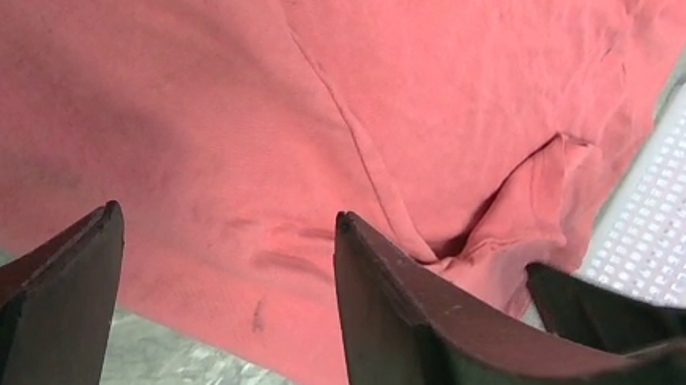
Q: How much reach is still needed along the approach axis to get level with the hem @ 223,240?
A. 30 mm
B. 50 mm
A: B
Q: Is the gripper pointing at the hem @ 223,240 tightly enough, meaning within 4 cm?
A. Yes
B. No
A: B
